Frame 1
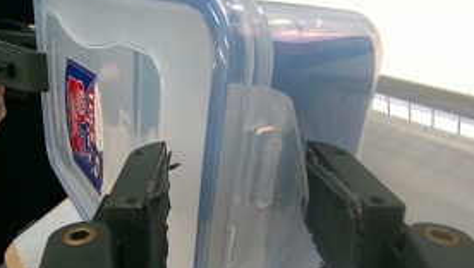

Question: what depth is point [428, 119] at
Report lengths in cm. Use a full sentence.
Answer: Point [428, 119] appears at a camera distance of 43.9 centimetres.

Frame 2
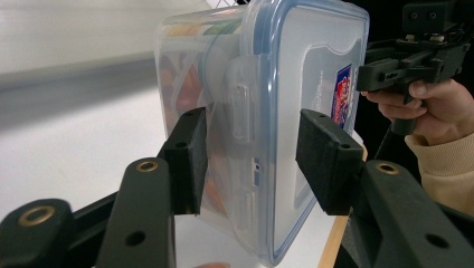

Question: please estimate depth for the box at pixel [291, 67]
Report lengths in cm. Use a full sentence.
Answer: The distance from the camera to the box at pixel [291, 67] is 12.1 centimetres.

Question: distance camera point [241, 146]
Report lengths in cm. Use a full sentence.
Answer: Point [241, 146] is at a depth of 12.0 centimetres.

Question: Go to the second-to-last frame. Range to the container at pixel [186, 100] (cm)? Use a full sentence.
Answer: The camera sees the container at pixel [186, 100] at a depth of 9.7 centimetres.

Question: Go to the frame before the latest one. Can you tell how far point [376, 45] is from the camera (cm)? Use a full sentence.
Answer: The range from the camera to point [376, 45] is 11.4 centimetres.

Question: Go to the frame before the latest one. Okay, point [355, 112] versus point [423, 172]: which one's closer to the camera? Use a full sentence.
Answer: Comparing point [355, 112] and point [423, 172], the smaller distance from the camera belongs to point [355, 112].

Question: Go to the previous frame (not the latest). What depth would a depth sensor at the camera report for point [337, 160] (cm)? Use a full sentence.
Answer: The distance from the camera to point [337, 160] is 8.9 centimetres.

